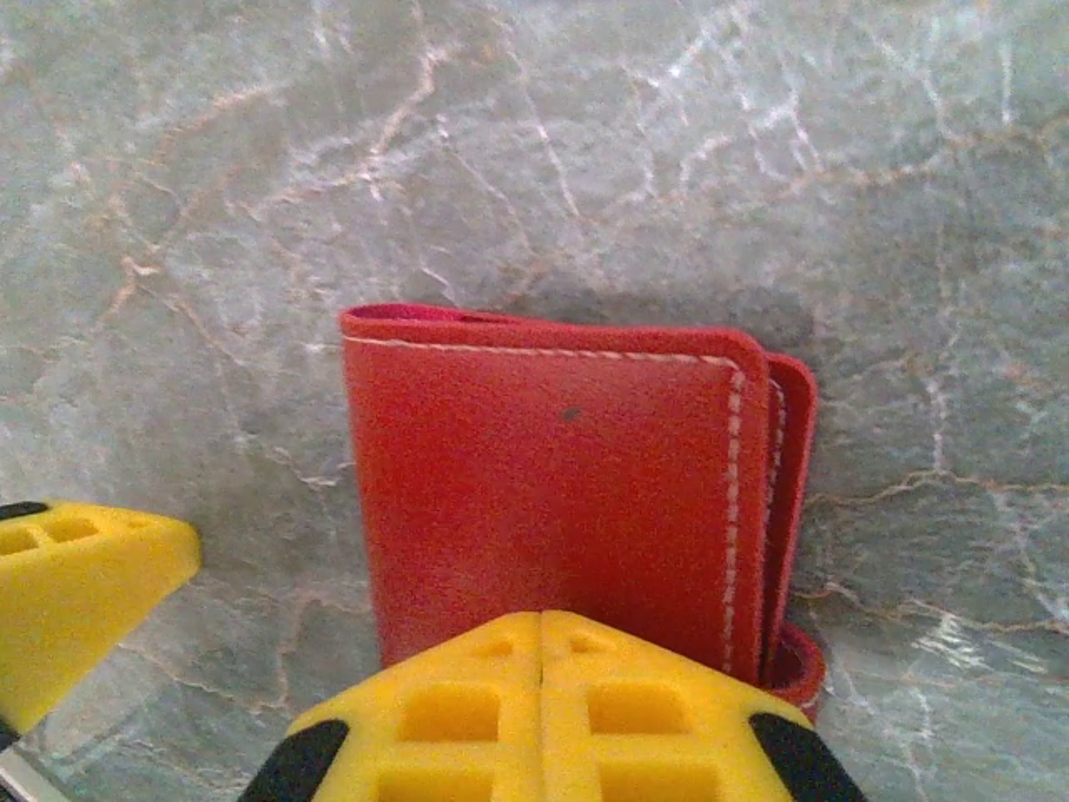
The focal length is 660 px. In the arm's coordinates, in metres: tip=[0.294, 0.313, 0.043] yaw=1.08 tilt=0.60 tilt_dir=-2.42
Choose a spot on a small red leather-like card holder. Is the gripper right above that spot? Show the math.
Small red leather-like card holder: at (598, 472)
Where the gripper would land: (616, 570)
Error right in the image ~ 0.006 m (measured parallel to the ground, though from here the point appears left of the landing spot)
Error up in the image ~ 0.026 m
Image right, in the arm's axes = (cos(yaw), sin(yaw)) = (cos(1.08), sin(1.08)) = (0.471, 0.882)
Image up, in the arm's axes = (-sin(yaw), cos(yaw)) = (-0.882, 0.471)
Move = error right * image right + error up * image up = 0.006 * (0.471, 0.882) + 0.026 * (-0.882, 0.471) = (-0.020, 0.018) m
Goal = tip + move = (0.294, 0.313) + (-0.020, 0.018) = (0.274, 0.331) m
Distance to move = sqrt((-0.020)**2 + 0.018**2) = 0.027 m
Lined up (within 0.02 m)? 0.027 >= 0.02, so no
